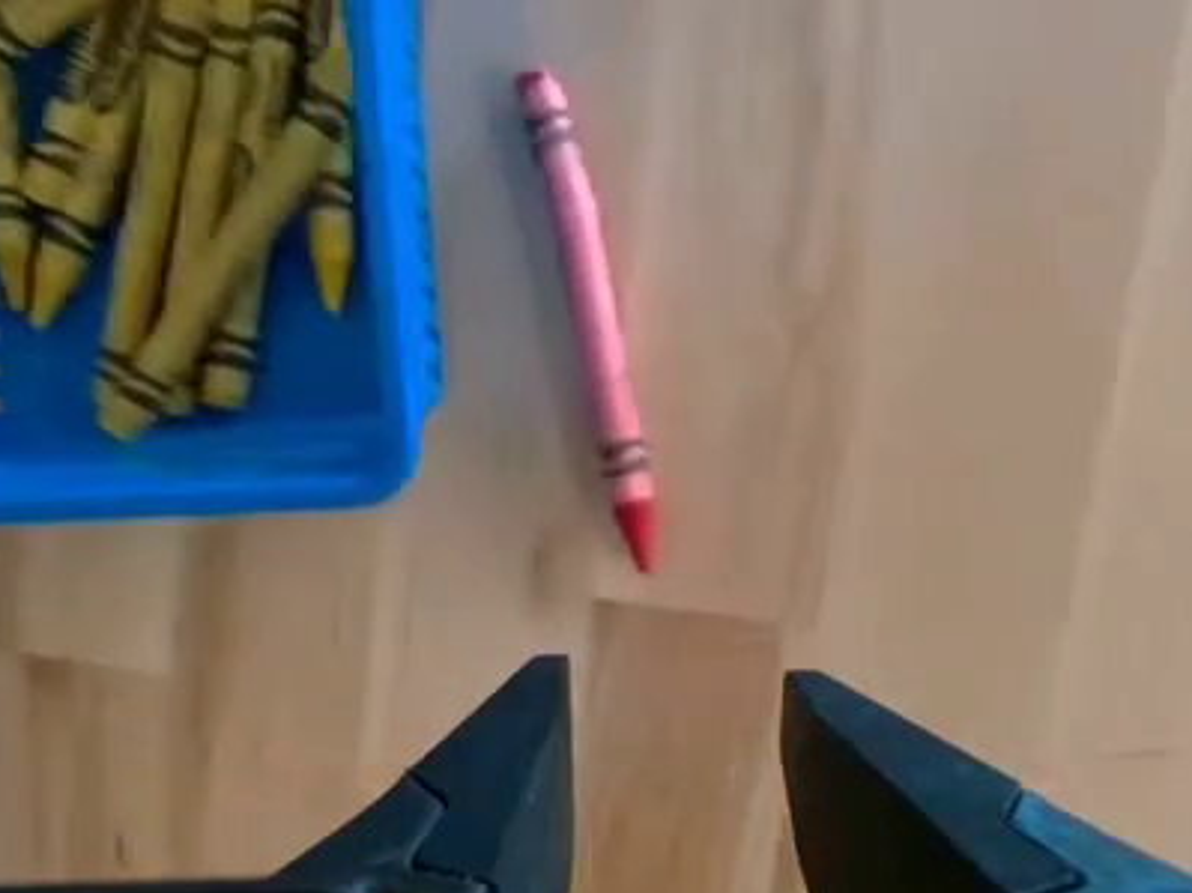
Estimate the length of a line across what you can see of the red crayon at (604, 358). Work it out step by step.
True size ≈ 9.4 cm
Edge pixels: (540, 72), (652, 567)
Size in pixels = √((652 − 540)² + (567 − 72)²) = 508 px
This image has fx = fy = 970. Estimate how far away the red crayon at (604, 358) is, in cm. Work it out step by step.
Distance = focal length × true size / size in pixels = 970 × 9.4 / 508 = 17.9 cm
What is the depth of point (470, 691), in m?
0.199
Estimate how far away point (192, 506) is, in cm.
13.9
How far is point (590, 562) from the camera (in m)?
0.192
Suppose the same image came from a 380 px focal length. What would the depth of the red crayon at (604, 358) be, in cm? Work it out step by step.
Distance = focal length × true size / size in pixels = 380 × 9.4 / 508 = 7.0 cm
